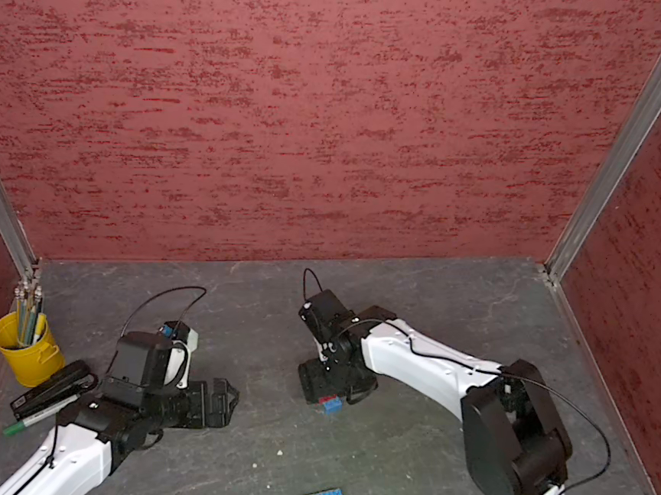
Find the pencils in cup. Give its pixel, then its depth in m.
(30, 316), 0.955 m
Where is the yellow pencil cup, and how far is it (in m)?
(32, 364), 0.982 m
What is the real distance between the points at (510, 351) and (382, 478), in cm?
39.2
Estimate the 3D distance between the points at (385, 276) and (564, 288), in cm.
42.3
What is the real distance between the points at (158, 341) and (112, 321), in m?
0.500
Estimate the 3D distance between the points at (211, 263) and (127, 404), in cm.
65.1
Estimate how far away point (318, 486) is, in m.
0.914
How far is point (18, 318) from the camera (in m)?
0.969
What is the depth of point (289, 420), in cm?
99.2
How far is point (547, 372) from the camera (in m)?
1.060
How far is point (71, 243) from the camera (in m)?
1.231
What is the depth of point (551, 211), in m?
1.161
